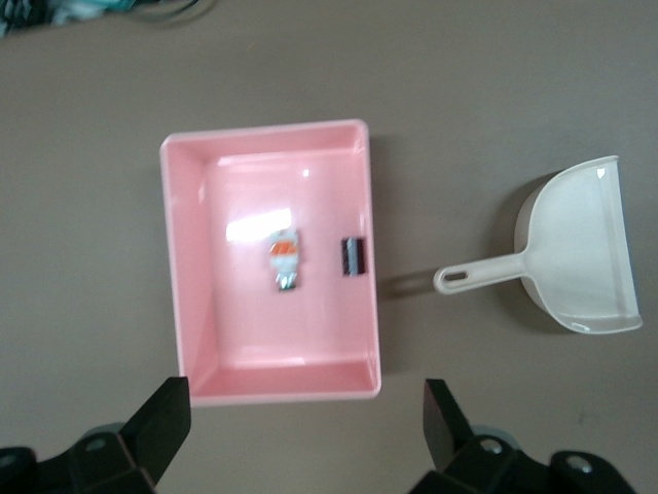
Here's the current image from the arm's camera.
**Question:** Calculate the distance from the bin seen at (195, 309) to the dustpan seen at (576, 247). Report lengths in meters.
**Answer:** 0.519 m

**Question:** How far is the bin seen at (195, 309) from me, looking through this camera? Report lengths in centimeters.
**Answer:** 51.8 cm

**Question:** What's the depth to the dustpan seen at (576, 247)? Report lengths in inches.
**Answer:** 21.3 in

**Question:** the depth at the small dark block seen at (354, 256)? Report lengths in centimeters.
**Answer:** 54.2 cm

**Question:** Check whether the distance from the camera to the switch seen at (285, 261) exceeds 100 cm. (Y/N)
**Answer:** N

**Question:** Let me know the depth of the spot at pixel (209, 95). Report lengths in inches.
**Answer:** 22.1 in

